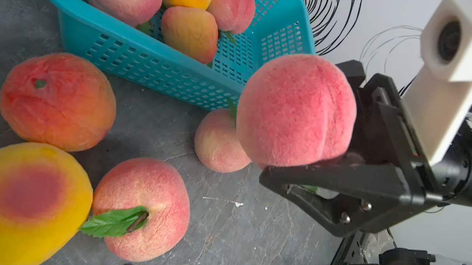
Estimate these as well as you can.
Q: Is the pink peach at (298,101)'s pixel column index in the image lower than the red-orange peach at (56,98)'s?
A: no
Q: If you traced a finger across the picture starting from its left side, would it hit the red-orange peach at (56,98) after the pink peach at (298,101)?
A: no
